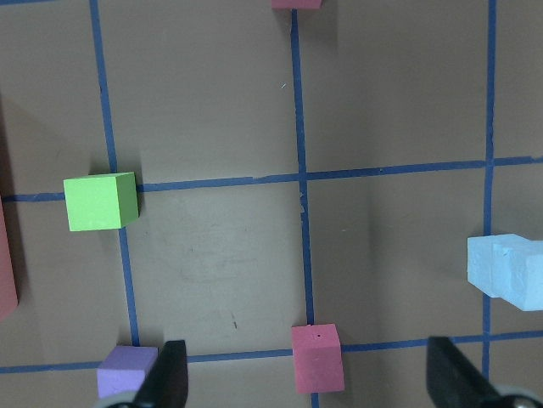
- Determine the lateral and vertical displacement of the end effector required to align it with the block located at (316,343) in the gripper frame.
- right by 4.1 cm; down by 15.3 cm
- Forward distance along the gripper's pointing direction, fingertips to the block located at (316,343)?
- 32.4 cm
